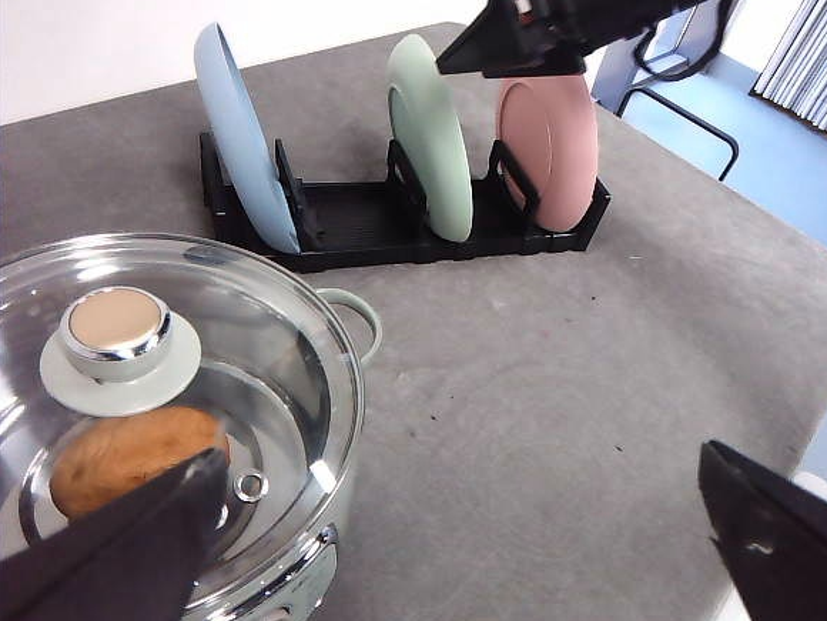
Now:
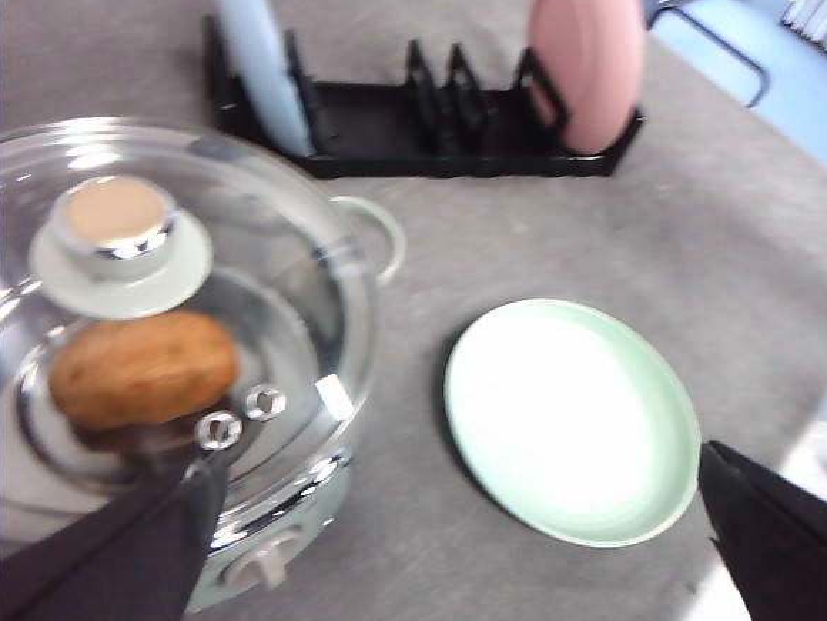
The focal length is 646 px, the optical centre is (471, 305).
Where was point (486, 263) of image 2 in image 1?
[469, 340]
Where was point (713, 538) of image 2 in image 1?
on the gripper
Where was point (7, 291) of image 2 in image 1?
[14, 399]
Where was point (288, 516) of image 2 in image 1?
[277, 595]
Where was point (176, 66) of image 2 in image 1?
[174, 179]
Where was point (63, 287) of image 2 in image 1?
[66, 391]
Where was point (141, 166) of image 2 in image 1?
[141, 274]
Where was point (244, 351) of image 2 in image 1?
[235, 439]
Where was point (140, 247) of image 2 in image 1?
[139, 348]
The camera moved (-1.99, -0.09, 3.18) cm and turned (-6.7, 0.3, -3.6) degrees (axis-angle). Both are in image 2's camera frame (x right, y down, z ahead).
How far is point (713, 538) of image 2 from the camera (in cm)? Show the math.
In image 1: it moves with the camera, so can't triangulate
Estimated depth ~ 10.0 cm
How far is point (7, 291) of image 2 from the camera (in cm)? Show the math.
In image 1: (14, 399)
Lens distortion: small
Corrected for the turn = (14, 399) rotated by (6.7, -0.3, 3.6) degrees = (10, 294)
Shift in x = 10 - 7 = 3 px, too small to triangulate
Estimated depth ~ 36.5 cm
